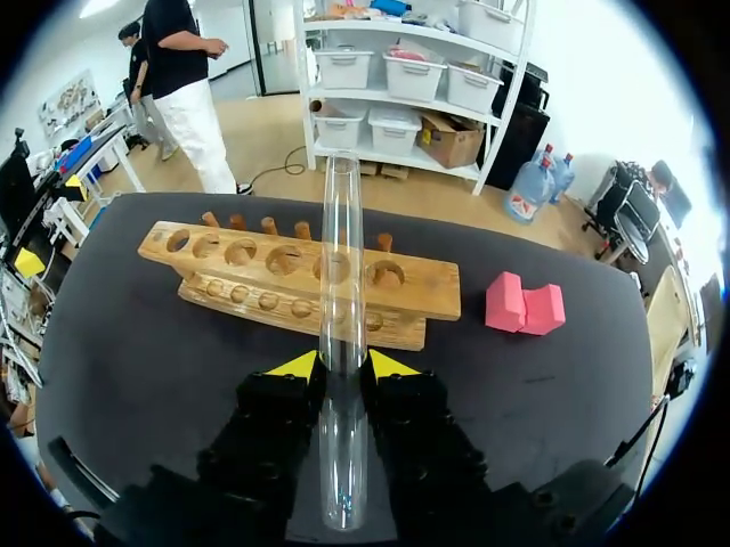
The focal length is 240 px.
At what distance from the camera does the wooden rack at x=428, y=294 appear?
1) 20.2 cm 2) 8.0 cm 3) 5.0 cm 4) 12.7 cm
4)
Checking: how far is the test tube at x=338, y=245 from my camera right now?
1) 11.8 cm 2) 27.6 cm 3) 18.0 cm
1)
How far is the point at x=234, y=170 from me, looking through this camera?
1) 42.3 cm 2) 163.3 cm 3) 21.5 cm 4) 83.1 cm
2)
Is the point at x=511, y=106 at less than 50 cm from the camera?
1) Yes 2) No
2)
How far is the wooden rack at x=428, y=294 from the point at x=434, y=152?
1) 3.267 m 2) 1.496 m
2)
